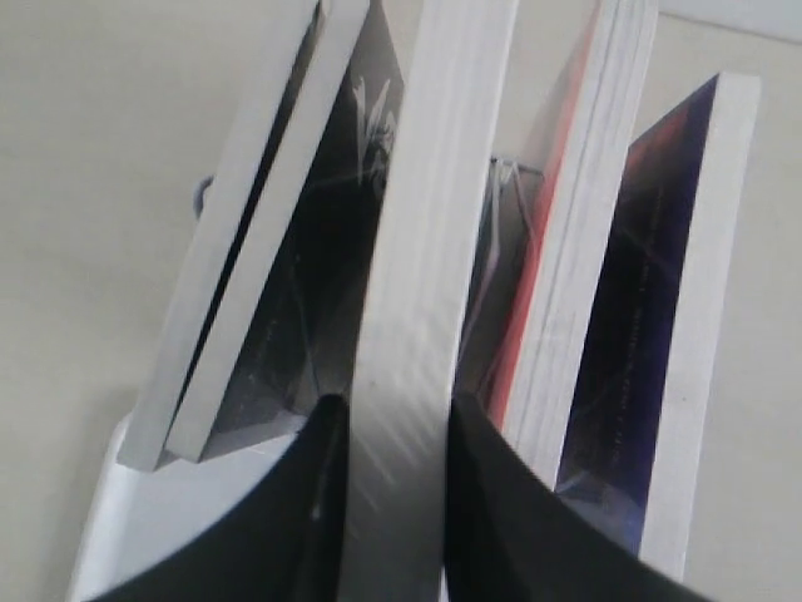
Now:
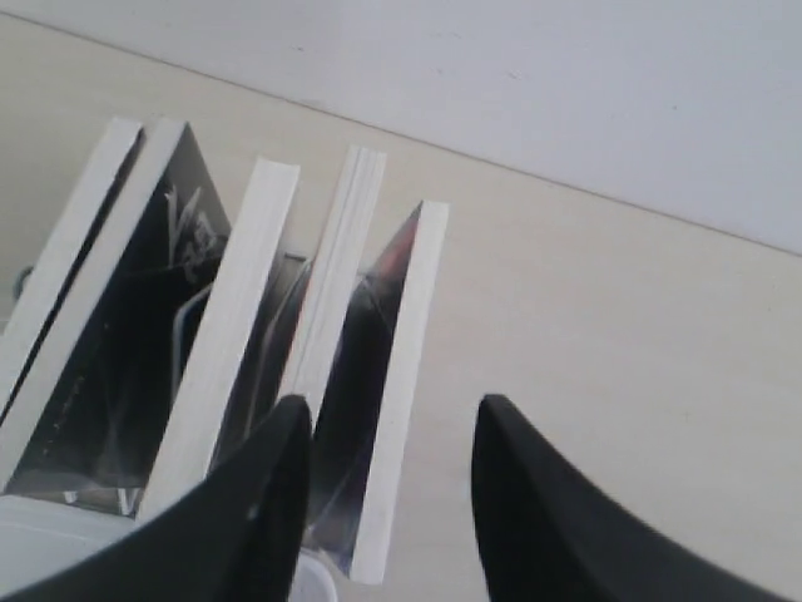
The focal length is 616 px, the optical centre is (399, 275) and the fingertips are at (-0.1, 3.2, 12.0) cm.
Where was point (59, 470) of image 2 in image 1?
[257, 423]
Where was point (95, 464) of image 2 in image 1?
[296, 394]
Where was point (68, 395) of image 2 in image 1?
[261, 343]
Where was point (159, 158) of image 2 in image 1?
[346, 40]
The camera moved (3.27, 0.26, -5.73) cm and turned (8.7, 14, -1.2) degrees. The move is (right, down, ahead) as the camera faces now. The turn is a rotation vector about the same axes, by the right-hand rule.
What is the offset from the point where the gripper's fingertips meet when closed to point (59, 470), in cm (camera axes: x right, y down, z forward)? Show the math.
In image 1: (257, 423)
Lens distortion: small
With the camera's turn undone = (257, 423) rotated by (-8.7, -14, 1.2) degrees = (67, 542)
Shift in y = 542 − 470 = 72 px
Pixels from centre = 542 − 275 = 267 px
Depth = (focal length × move down − pixels from centre × move ahead) ÷ shift = (616 × 0.26 − 267 × (-5.73)) ÷ 72 = (160.16 − (-1529.91)) ÷ 72 = 1690.07 ÷ 72 = 23.5 cm
Right of the camera ≈ -12.8 cm
Down from the camera ≈ 7.4 cm
From the fingertips = (right, down, depth) − fingertips = (-12.8, 7.4, 23.5) − (-0.1, 3.2, 12.0) = (-12.7, 4.2, 11.5) cm
Is that point where the fingertips would close? no
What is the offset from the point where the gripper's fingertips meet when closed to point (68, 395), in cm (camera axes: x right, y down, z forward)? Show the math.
In image 1: (261, 343)
Lens distortion: small
With the camera's turn undone = (261, 343) rotated by (-8.7, -14, 1.2) degrees = (80, 447)
Shift in y = 447 − 395 = 52 px
Pixels from centre = 447 − 275 = 172 px
Depth = (focal length × move down − pixels from centre × move ahead) ÷ shift = (616 × 0.26 − 172 × (-5.73)) ÷ 52 = (160.16 − (-985.56)) ÷ 52 = 1145.72 ÷ 52 = 22.0 cm
Right of the camera ≈ -11.6 cm
Down from the camera ≈ 4.3 cm
From the fingertips = (right, down, depth) − fingertips = (-11.6, 4.3, 22.0) − (-0.1, 3.2, 12.0) = (-11.5, 1.1, 10.0) cm
Is that point where the fingertips would close? no
